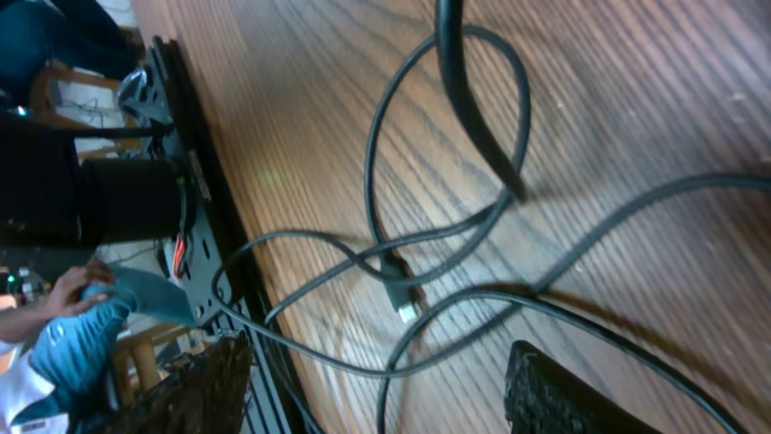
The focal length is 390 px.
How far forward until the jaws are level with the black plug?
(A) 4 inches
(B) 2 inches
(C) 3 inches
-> (A) 4 inches
